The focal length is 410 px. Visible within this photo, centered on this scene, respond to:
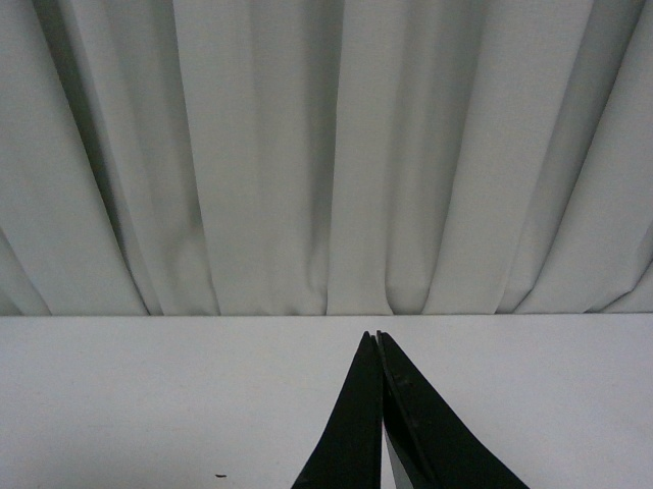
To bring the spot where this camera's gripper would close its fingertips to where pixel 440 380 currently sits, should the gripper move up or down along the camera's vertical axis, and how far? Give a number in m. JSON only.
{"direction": "down", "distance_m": 0.118}

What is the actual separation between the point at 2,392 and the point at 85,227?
0.623 ft

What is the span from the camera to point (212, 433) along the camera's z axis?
15.00 inches

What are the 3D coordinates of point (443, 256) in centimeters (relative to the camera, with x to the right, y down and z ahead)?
(12.7, 0.7, 44.3)

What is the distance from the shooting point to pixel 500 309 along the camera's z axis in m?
0.517

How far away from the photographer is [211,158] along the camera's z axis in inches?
14.51

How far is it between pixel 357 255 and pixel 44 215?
32.4 centimetres

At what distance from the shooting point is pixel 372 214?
406mm

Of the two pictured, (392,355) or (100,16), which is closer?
(392,355)

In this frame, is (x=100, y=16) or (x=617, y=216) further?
(x=617, y=216)

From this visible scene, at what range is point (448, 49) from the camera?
342mm

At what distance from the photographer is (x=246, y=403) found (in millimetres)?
409

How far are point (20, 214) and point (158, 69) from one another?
215 mm

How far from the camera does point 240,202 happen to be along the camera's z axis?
1.304 feet

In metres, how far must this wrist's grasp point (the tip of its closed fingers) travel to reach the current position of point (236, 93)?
0.291

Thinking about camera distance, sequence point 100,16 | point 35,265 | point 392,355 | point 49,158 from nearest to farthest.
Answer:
point 392,355 < point 100,16 < point 49,158 < point 35,265

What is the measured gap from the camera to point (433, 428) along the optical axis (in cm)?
6.7

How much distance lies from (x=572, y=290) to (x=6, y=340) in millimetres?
675

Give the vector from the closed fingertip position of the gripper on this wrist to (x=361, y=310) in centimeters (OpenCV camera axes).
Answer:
(3.6, 5.3, 40.6)

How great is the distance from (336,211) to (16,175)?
30.6 centimetres

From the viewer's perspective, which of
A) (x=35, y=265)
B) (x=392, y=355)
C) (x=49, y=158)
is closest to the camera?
(x=392, y=355)

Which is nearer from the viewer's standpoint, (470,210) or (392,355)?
(392,355)

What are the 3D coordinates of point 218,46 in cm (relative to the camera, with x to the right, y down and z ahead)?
(-8.4, -15.8, 31.3)

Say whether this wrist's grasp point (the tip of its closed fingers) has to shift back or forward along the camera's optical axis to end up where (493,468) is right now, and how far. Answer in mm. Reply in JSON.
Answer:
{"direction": "back", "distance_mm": 41}

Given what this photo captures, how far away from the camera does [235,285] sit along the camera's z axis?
0.474 m

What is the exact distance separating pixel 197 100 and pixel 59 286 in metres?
0.301

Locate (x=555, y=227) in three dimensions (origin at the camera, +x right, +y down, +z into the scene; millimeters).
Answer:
(248, -24, 438)
